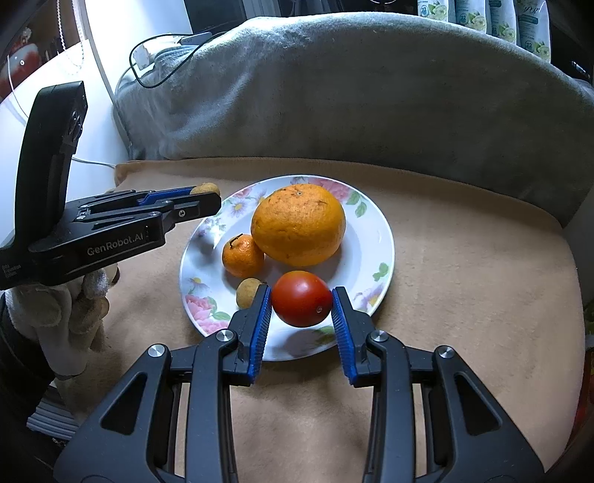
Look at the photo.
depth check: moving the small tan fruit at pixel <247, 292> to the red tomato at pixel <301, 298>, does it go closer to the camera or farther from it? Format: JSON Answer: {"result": "closer"}
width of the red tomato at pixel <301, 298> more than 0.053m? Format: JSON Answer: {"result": false}
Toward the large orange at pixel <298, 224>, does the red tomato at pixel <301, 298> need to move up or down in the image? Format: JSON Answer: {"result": "up"}
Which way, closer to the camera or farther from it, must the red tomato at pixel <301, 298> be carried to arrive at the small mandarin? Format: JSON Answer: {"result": "farther"}
